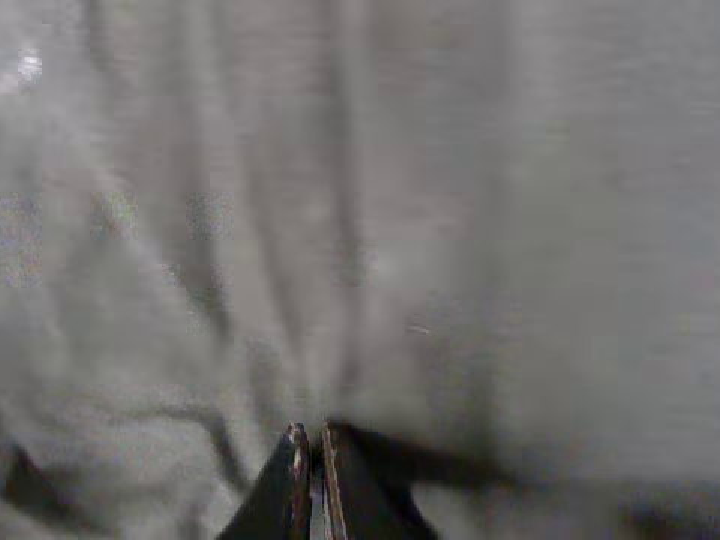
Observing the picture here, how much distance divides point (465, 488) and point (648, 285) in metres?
0.053

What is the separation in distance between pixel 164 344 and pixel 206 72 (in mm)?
70

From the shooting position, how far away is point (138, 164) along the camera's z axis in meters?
0.120

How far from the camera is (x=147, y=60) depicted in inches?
4.39

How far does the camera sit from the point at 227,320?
11.8cm

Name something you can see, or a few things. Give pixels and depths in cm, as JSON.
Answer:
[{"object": "cloth", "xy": [452, 225], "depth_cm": 9.4}]

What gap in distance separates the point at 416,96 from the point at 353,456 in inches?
2.54

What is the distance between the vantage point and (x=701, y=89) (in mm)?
77

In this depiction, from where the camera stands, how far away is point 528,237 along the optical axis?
9.0cm

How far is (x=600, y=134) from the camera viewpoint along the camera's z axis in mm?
83

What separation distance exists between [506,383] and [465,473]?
0.069ft

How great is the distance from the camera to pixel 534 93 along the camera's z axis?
0.085 m

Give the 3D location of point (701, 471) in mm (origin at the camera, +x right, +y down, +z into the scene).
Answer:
(59, 35, 88)

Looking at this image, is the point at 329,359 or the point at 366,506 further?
the point at 329,359

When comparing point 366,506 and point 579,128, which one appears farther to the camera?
point 579,128

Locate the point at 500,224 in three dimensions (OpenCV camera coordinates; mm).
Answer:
(26, -8, 91)

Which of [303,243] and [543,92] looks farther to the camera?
[303,243]

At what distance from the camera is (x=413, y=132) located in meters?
0.093
